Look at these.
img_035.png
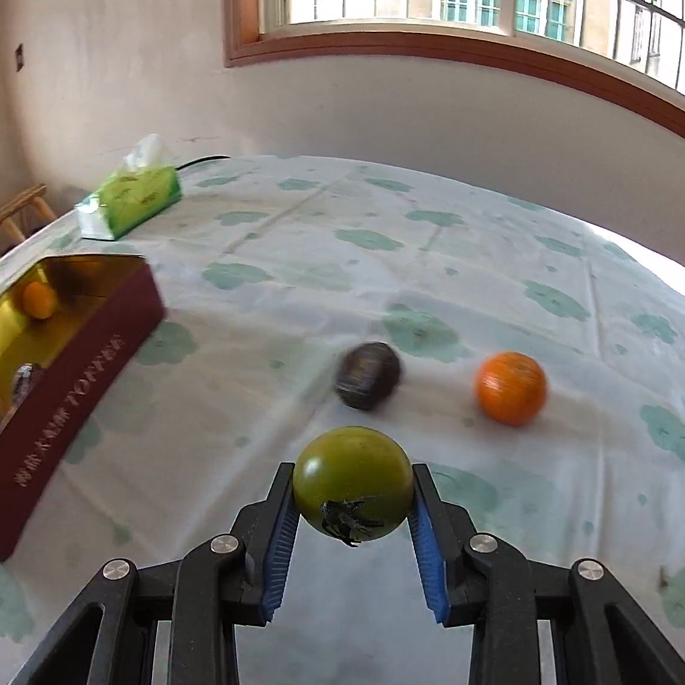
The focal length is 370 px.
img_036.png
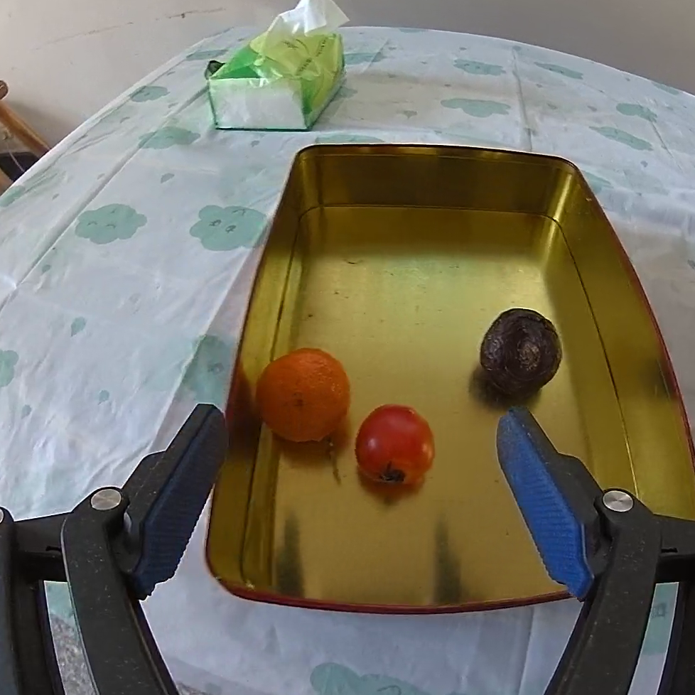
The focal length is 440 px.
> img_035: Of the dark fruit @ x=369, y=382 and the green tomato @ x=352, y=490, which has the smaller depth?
the green tomato
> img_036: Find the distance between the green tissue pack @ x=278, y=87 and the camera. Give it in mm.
331 mm
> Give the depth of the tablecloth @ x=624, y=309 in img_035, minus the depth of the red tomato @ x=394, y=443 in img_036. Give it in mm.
128 mm
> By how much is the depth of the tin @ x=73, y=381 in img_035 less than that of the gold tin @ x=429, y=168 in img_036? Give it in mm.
81 mm
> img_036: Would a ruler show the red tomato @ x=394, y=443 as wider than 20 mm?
yes
